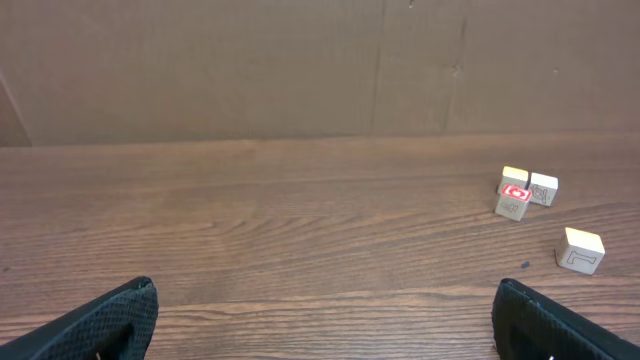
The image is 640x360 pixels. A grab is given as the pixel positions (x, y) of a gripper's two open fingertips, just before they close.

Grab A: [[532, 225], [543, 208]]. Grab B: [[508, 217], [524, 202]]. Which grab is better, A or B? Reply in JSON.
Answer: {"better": "B", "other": "misses"}

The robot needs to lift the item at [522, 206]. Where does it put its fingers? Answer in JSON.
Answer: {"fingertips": [[488, 192], [538, 225]]}

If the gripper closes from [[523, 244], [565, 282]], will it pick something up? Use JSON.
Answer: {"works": false, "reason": "misses"}

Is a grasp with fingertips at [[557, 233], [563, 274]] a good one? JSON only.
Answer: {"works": true}

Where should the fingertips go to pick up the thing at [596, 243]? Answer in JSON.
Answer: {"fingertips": [[545, 248], [606, 264]]}

